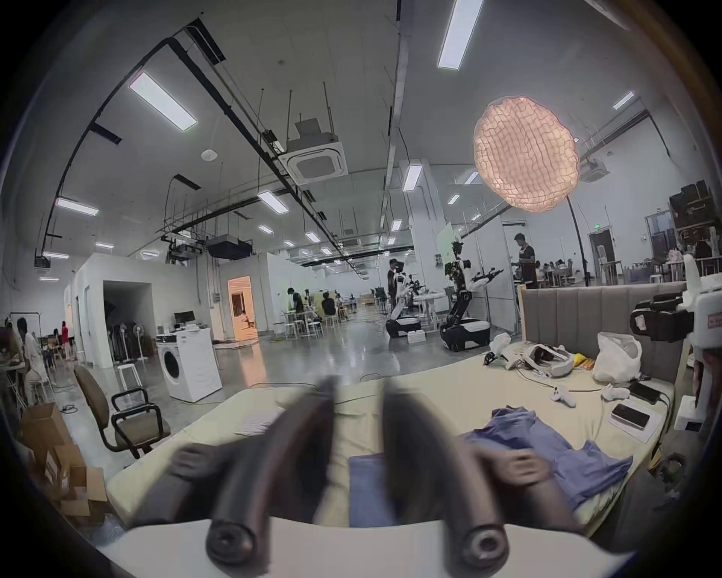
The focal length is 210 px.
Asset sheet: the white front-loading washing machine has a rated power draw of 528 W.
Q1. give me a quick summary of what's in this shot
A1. A fisheye view past a gripper's two dark fingers shows a bed with blue cloth on it in a big indoor hall with robots, a washing machine and people in the background.

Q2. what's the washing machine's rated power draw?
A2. It's rated at 528 W.

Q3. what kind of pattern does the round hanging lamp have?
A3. It has a grid-like pattern of wavy lines.

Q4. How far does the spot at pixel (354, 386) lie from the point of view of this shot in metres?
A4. 1.12

